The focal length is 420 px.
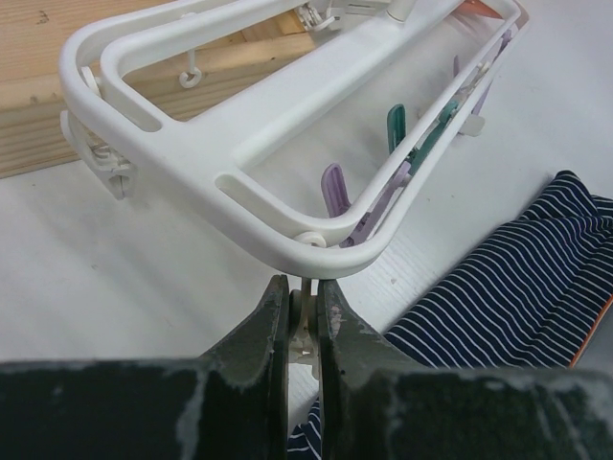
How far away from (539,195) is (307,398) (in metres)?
0.240

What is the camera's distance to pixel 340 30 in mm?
260

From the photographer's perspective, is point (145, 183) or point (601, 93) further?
point (601, 93)

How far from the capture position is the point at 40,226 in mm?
219

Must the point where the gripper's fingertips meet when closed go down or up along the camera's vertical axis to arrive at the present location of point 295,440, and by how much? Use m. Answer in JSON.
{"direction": "down", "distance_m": 0.083}

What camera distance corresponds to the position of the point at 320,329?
0.101 meters

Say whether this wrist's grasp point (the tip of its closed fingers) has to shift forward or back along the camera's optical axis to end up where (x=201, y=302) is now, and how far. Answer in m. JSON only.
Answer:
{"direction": "forward", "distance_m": 0.076}

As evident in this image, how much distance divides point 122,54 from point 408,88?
0.236 metres

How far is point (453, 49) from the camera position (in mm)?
355

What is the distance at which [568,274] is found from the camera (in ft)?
0.922

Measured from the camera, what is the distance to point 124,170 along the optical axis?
0.580ft

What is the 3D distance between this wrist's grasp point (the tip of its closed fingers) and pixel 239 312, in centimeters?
9.1

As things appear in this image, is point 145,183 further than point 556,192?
No

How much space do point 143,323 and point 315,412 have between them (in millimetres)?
99

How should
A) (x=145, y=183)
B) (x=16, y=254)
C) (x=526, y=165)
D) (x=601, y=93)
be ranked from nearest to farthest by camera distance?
1. (x=16, y=254)
2. (x=145, y=183)
3. (x=526, y=165)
4. (x=601, y=93)

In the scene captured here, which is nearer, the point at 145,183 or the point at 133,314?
the point at 133,314

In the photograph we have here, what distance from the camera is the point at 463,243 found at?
28.5 cm

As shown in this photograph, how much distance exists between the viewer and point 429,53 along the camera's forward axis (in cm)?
34.8

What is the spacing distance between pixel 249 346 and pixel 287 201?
0.600 ft

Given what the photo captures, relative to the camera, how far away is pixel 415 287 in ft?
0.861

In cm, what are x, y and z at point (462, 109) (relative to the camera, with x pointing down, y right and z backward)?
(-5.8, 7.5, -19.9)

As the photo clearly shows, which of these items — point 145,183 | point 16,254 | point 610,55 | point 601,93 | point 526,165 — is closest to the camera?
point 16,254

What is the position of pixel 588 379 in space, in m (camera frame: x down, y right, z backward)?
(0.012, 0.023, -0.033)

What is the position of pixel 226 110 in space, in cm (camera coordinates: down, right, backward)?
(-4.4, -2.9, -15.2)

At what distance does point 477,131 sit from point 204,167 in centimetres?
26.3

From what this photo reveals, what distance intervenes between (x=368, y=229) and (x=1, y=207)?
19.7 cm

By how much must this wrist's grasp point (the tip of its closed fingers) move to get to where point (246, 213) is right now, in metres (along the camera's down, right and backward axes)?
(-0.024, -0.018, 0.024)
